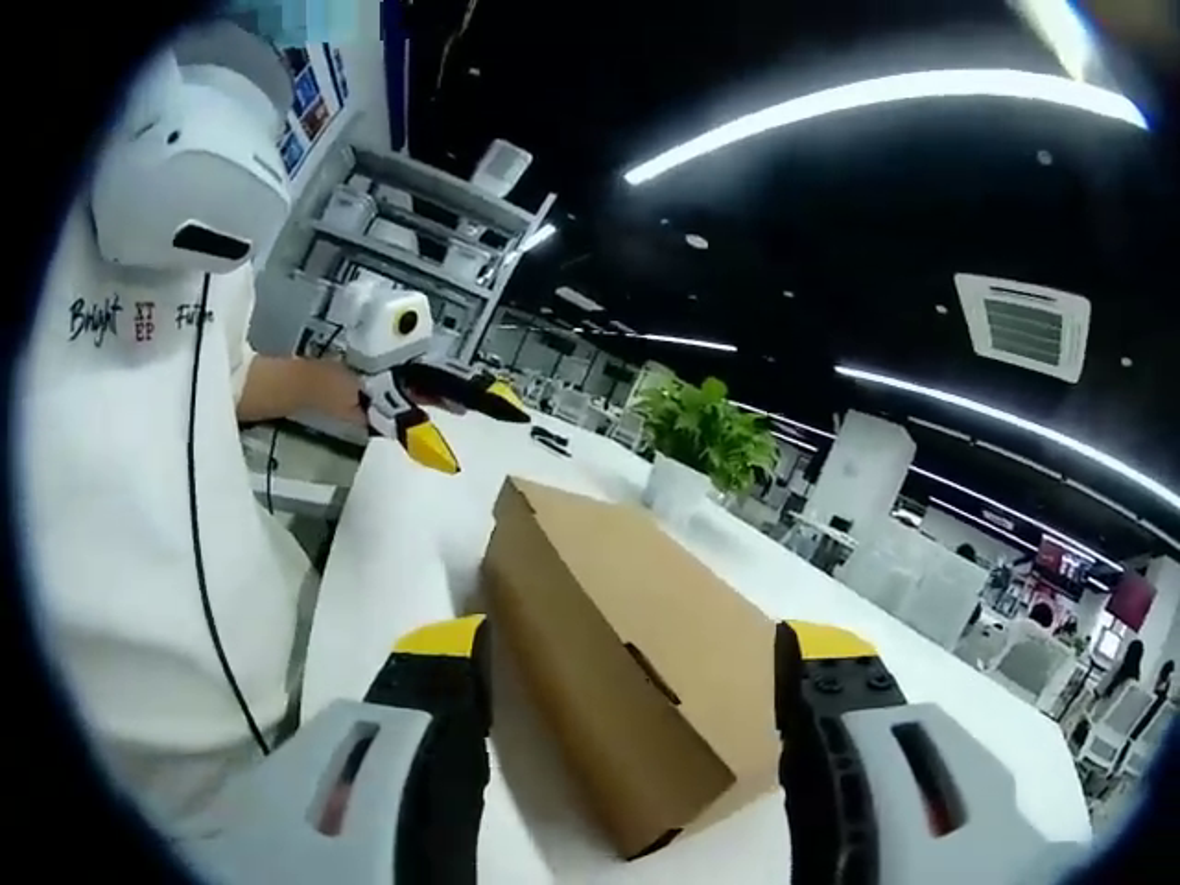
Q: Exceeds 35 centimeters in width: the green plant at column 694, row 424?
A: Nope
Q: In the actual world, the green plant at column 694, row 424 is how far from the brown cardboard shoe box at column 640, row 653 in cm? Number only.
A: 69.6
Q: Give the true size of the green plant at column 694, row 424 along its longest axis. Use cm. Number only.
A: 30.7
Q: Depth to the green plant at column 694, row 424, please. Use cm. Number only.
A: 82.0
